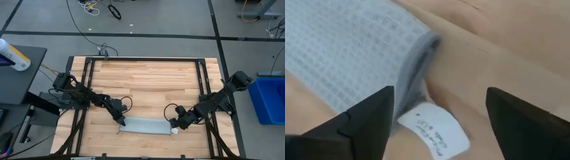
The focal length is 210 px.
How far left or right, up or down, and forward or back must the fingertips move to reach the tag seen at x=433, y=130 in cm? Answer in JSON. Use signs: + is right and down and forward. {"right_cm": -0.4, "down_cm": 5.1, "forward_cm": 3.3}
